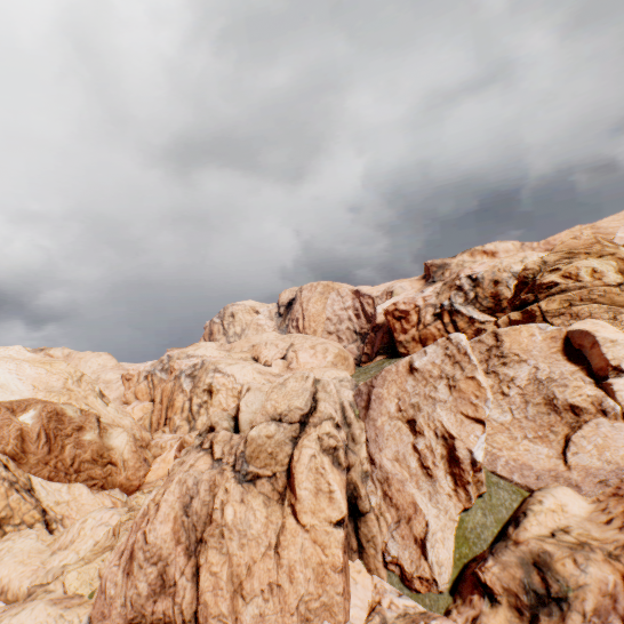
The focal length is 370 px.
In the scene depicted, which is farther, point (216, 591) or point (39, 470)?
point (39, 470)

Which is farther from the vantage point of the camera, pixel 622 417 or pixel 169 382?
pixel 169 382

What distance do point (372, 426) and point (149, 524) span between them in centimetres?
974

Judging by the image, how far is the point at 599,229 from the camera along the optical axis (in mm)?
71681

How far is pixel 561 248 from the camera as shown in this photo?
18.9 metres

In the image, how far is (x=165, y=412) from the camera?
6335 centimetres

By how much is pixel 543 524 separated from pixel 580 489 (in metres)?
2.06

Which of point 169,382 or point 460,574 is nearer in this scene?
point 460,574

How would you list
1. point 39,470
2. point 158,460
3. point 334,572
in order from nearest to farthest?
point 334,572 → point 39,470 → point 158,460

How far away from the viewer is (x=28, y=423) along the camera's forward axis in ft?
106

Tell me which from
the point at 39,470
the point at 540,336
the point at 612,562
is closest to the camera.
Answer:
the point at 612,562

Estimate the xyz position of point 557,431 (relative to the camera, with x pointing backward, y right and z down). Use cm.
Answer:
(-1361, 875, 432)

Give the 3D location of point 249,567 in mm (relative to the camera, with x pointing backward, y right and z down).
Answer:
(-12719, -2217, 8980)

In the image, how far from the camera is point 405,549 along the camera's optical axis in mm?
12451

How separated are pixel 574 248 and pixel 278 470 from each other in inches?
691

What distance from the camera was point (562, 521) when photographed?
441 inches

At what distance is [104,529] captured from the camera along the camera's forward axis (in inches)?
962

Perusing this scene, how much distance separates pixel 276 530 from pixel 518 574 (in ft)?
24.4

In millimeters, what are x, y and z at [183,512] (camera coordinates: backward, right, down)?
(-14699, -5293, 8238)

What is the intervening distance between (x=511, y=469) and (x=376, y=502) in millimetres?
4953

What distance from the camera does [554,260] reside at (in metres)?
18.7

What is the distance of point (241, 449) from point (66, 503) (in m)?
28.1

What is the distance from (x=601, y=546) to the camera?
9.53m
